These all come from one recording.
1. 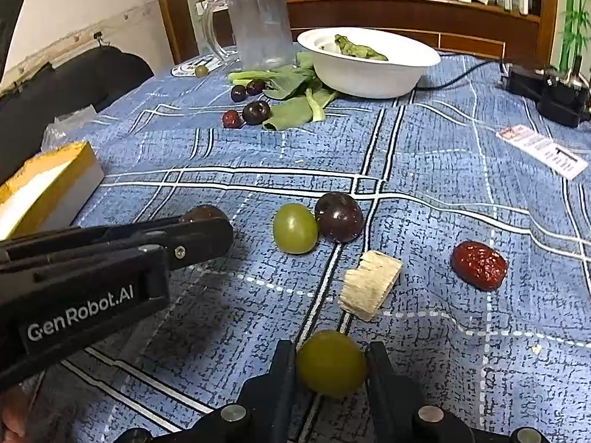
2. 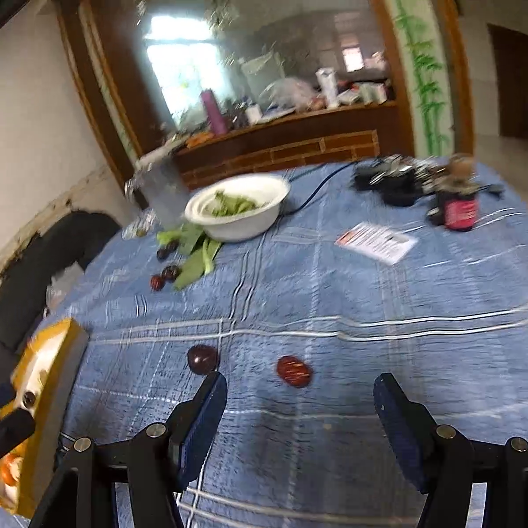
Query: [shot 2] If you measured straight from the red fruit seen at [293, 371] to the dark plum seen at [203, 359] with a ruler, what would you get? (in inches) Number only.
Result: 3.2
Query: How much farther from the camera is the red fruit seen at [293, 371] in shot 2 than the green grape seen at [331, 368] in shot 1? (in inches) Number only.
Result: 3.3
